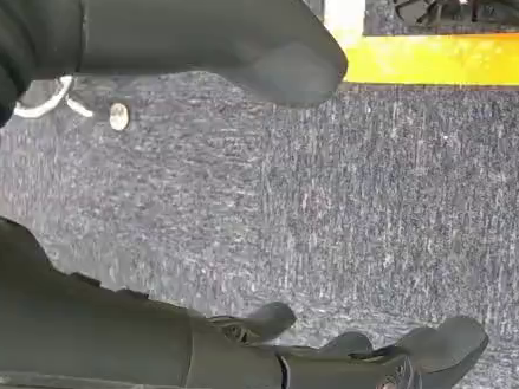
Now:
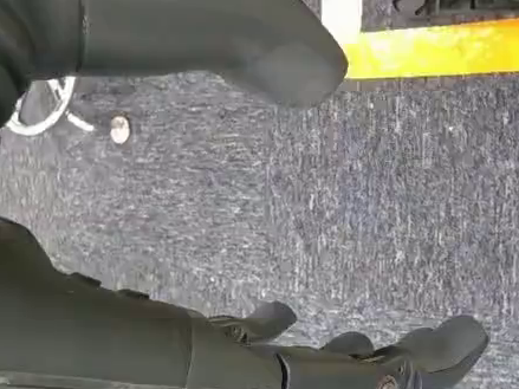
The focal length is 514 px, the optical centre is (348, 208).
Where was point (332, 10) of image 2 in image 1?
[335, 11]
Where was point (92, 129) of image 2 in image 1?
[91, 114]
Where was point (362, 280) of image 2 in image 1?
[350, 281]
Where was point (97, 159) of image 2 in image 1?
[95, 144]
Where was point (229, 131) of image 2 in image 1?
[227, 126]
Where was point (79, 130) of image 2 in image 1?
[78, 115]
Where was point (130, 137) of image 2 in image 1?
[129, 125]
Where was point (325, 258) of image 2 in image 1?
[315, 257]
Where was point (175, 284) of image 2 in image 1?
[166, 273]
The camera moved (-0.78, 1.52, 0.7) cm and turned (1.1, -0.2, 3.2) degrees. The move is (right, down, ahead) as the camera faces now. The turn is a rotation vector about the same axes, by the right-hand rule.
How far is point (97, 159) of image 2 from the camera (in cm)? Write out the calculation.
In image 1: (95, 144)
Lens distortion: small
Without the rotation = (95, 144) rotated by (-1.1, 0.2, -3.2) degrees = (95, 168)
Parallax in y = 168 - 159 = 9 px, too small to triangulate
Depth: about 87.8 cm
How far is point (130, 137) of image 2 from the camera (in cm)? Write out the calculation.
In image 1: (129, 125)
Lens distortion: small
Without the rotation = (129, 125) rotated by (-1.1, 0.2, -3.2) degrees = (128, 147)
Parallax in y = 147 - 137 = 10 px
Pixels from centre = 147 - 208 = -61 px
Depth = (focal length * move down - pixels from centre * move ahead) / parallax = (514 * 1.52 - (-61) * 0.7) / 10 = (781.28 - (-42.7)) / 10 = 823.98 / 10 = 82.4 cm
